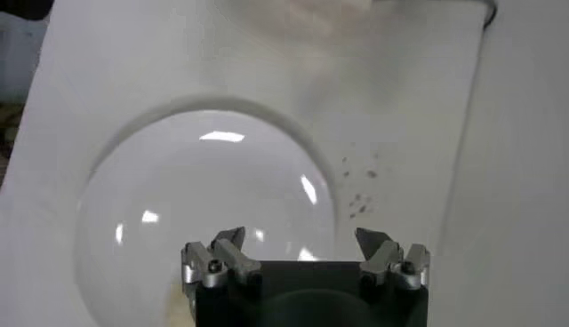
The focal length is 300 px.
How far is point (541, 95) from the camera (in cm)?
38.7
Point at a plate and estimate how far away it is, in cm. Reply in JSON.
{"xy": [159, 195], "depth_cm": 36.5}
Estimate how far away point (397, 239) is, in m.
0.462
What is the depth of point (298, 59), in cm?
41.5
